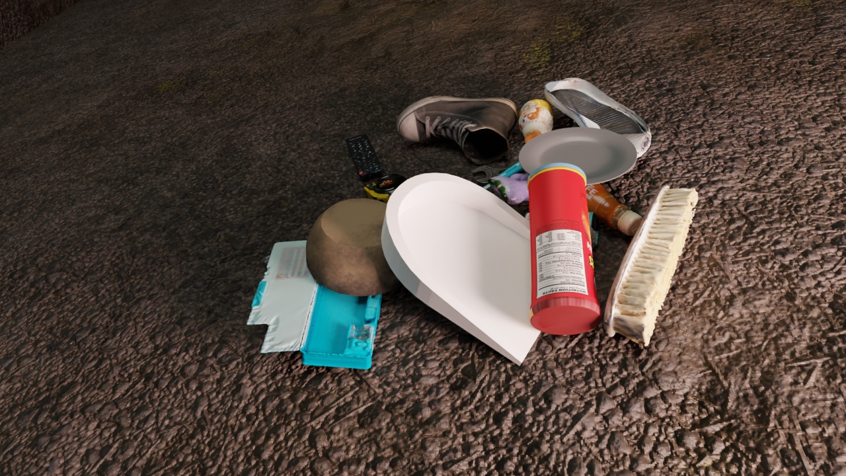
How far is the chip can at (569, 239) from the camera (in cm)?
78.6
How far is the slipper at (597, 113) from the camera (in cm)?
107.5
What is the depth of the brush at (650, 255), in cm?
78.0
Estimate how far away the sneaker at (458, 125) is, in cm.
113.5
